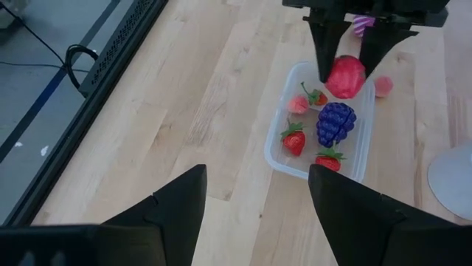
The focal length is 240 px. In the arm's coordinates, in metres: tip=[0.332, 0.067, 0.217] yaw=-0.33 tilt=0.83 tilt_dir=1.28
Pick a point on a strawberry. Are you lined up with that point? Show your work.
Strawberry: pixel (328, 159)
Spot straight below the gripper: (253, 231)
Offset right in the picture ≈ 0.101 m
Offset up in the picture ≈ 0.084 m
Picture right, in the arm's axes = (cos(yaw), sin(yaw)) = (cos(-0.33), sin(-0.33)) = (0.946, -0.324)
Picture up, in the arm's axes = (-sin(yaw), cos(yaw)) = (0.324, 0.946)
Move = offset right × picture right + offset up × picture up = 0.101 × (0.946, -0.324) + 0.084 × (0.324, 0.946) = (0.123, 0.047) m
Goal = tip + move = (0.332, 0.067) + (0.123, 0.047) = (0.455, 0.114) m
Distance to move = √(0.123² + 0.047²) = 0.132 m
Lined up (within 0.02 m)? 0.132 ≥ 0.02, so no
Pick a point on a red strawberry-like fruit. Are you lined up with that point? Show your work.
Red strawberry-like fruit: pixel (346, 80)
Spot straight below the gripper: (253, 231)
Offset right in the picture ≈ 0.111 m
Offset up in the picture ≈ 0.150 m
Picture right, in the arm's axes = (cos(yaw), sin(yaw)) = (cos(-0.33), sin(-0.33)) = (0.946, -0.324)
Picture up, in the arm's axes = (-sin(yaw), cos(yaw)) = (0.324, 0.946)
Move = offset right × picture right + offset up × picture up = 0.111 × (0.946, -0.324) + 0.150 × (0.324, 0.946) = (0.154, 0.106) m
Goal = tip + move = (0.332, 0.067) + (0.154, 0.106) = (0.486, 0.173) m
Distance to move = √(0.154² + 0.106²) = 0.187 m
Lined up (within 0.02 m)? 0.187 ≥ 0.02, so no
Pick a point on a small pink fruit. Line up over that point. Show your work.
Small pink fruit: pixel (299, 104)
Spot straight below the gripper: (253, 231)
Offset right in the picture ≈ 0.073 m
Offset up in the picture ≈ 0.173 m
Picture right, in the arm's axes = (cos(yaw), sin(yaw)) = (cos(-0.33), sin(-0.33)) = (0.946, -0.324)
Picture up, in the arm's axes = (-sin(yaw), cos(yaw)) = (0.324, 0.946)
Move = offset right × picture right + offset up × picture up = 0.073 × (0.946, -0.324) + 0.173 × (0.324, 0.946) = (0.125, 0.140) m
Goal = tip + move = (0.332, 0.067) + (0.125, 0.140) = (0.457, 0.207) m
Distance to move = √(0.125² + 0.140²) = 0.188 m
Lined up before moving (within 0.02 m)? 0.188 ≥ 0.02, so no
